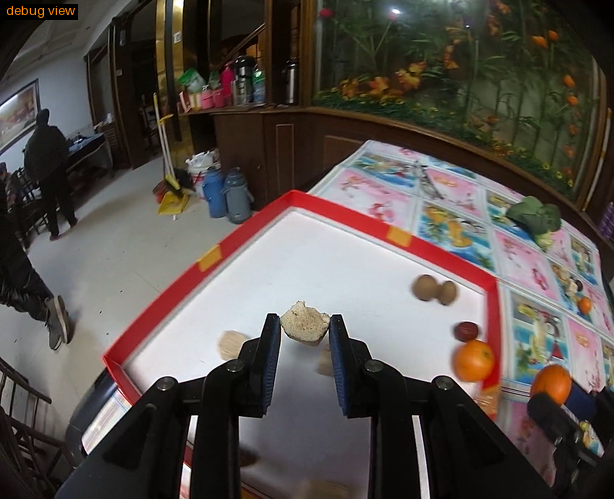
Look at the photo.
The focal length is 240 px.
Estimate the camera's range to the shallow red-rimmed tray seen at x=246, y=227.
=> approximately 21.6 centimeters
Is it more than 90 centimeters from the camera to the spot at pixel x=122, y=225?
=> yes
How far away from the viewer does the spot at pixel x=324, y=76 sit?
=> approximately 102.2 centimeters
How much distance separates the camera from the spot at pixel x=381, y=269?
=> approximately 21.9 centimeters
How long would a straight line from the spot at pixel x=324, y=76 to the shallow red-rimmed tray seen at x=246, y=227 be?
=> approximately 128.4 centimeters
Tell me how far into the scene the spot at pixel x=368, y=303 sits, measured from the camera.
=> approximately 19.0 centimeters
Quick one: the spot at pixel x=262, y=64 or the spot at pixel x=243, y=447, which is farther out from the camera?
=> the spot at pixel x=262, y=64
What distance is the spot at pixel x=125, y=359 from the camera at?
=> approximately 12.7 centimeters
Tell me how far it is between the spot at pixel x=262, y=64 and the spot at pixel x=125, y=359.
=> approximately 153.9 centimeters
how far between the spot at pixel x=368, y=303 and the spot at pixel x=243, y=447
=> approximately 14.5 centimeters
